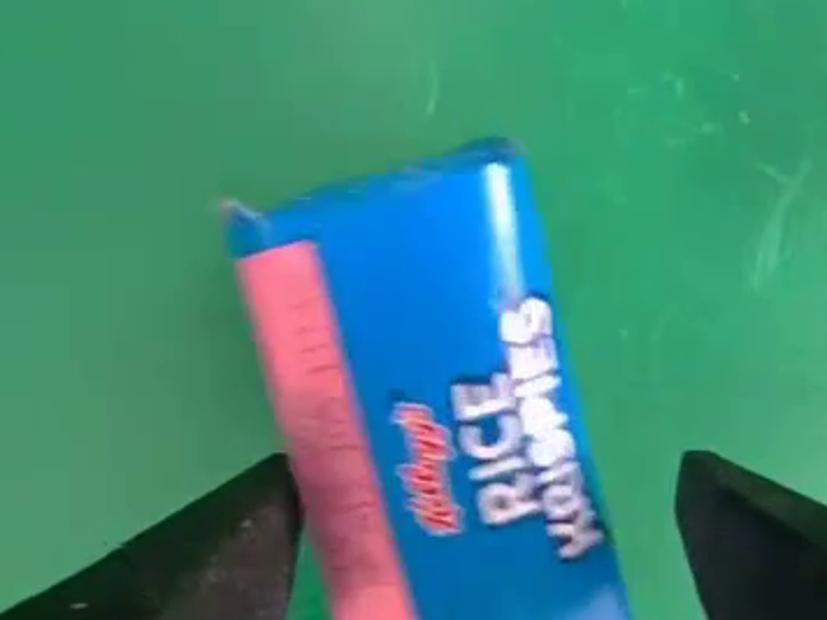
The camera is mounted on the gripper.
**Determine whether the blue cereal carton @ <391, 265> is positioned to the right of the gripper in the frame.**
No.

